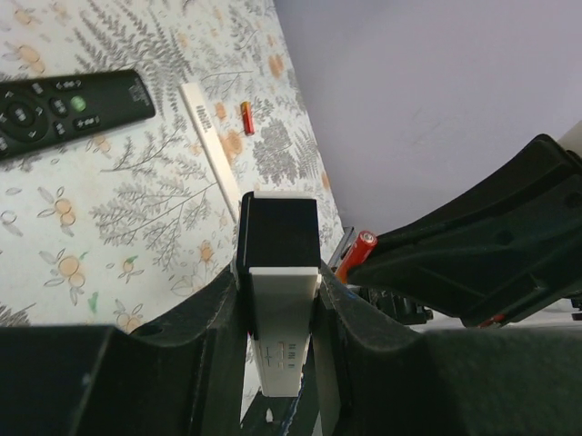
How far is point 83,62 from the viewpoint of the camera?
0.25 metres

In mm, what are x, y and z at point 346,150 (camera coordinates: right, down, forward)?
(134, -151, 757)

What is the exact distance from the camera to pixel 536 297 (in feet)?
0.62

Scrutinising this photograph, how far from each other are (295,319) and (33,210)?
17.0cm

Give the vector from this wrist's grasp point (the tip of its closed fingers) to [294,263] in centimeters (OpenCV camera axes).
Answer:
(0.4, -0.7, -5.5)

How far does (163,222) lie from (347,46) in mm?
569

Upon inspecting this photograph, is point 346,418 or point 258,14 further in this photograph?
point 258,14

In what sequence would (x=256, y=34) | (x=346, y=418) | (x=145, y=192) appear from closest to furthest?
(x=346, y=418)
(x=145, y=192)
(x=256, y=34)

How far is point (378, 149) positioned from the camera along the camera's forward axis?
2.413 feet

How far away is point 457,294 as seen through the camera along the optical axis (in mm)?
206

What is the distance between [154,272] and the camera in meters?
0.27

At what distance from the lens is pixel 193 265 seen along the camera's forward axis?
0.31 meters

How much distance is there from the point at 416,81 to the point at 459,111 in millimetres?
99

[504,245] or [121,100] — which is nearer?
[504,245]

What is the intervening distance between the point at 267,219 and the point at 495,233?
0.443 ft

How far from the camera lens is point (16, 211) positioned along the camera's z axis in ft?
0.63

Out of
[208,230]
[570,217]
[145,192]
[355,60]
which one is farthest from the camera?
[355,60]

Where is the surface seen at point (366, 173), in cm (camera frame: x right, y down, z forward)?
(17.7, -10.1, 76.0)

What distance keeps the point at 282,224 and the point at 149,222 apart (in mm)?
204

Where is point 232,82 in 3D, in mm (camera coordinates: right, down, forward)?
(-65, -176, 449)

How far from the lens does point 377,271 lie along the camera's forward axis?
19.4 cm

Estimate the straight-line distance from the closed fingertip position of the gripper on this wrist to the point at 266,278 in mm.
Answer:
54

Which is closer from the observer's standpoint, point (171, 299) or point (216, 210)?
point (171, 299)

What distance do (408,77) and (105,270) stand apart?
641 mm

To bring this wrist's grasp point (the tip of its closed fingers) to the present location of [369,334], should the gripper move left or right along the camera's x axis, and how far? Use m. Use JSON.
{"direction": "right", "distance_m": 0.018}

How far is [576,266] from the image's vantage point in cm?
17.8

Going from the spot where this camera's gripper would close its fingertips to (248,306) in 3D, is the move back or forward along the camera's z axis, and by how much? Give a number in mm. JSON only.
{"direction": "back", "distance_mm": 38}
